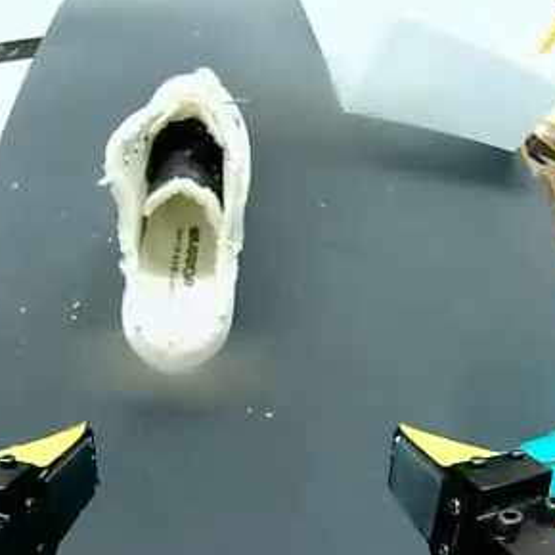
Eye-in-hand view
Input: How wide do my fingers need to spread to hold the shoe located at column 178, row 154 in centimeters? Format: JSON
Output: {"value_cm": 7.9}
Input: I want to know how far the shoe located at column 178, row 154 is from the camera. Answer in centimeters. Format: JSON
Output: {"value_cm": 28.3}
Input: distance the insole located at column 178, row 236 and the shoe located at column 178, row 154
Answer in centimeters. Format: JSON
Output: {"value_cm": 6.2}
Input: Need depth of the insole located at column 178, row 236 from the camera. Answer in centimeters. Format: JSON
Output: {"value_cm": 30.3}
